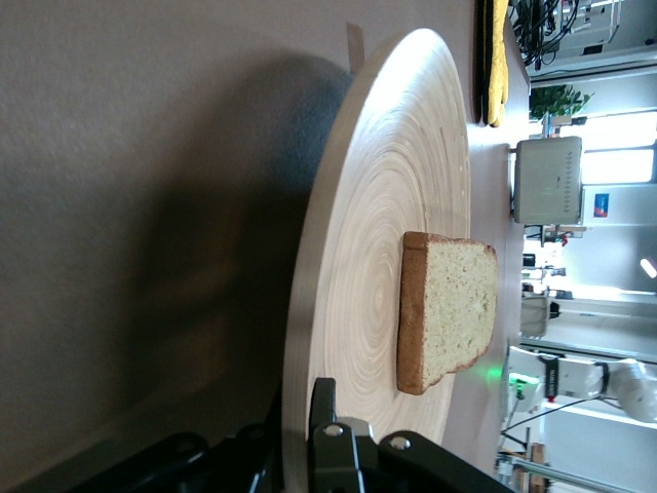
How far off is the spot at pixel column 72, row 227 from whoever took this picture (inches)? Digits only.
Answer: 4.1
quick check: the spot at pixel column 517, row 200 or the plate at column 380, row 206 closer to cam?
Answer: plate at column 380, row 206
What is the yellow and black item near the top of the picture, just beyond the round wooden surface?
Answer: It looks like a work glove
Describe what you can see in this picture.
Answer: In a view turned on its side, a slice of bread rests on a round wooden plate on a table, with your black gripper at the bottom edge and a bright room with a white robot arm in the background.
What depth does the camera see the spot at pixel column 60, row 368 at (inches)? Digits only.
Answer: 4.0
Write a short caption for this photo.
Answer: A slice of bread sits on a round wooden plate near a robot gripper.
